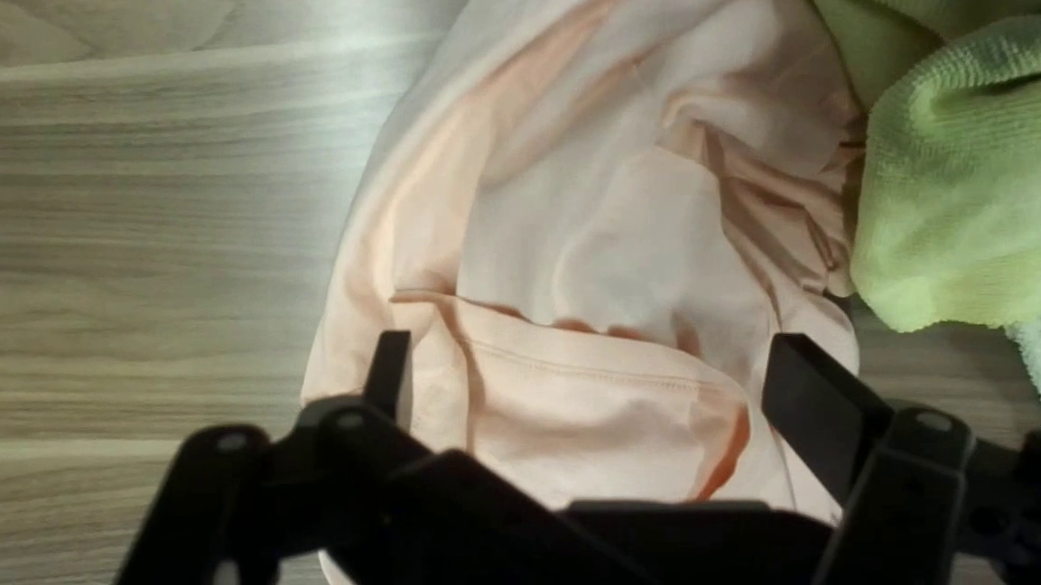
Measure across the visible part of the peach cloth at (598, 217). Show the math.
Real size ~ 18.2 cm
Edges: (352, 207), (843, 228)
Size in pixels = sqrt((843 - 352)**2 + (228 - 207)**2) = 491 px
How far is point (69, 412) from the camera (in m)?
0.314
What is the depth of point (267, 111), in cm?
27.2
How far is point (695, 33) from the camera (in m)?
0.198
